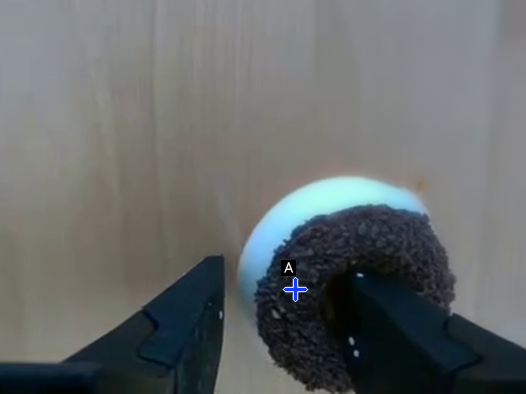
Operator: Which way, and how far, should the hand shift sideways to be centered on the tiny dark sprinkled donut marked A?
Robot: 0.4 centimetres to the right
